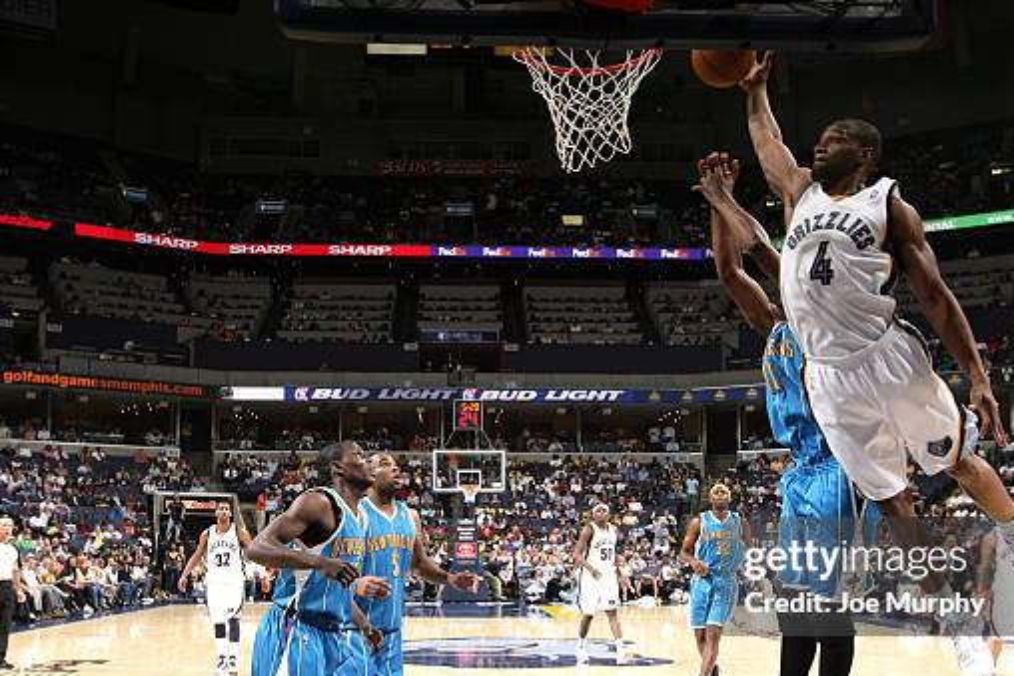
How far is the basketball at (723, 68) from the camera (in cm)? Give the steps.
Endpoints: (690, 64), (755, 64)
Actual size ≈ 21.9 cm
Size in the image = 755 − 690 = 65 px
Focal length ≈ 1160 px
Distance from the camera = focal length × actual size ÷ size in the image = 1160 × 21.9 ÷ 65 = 390.8 cm
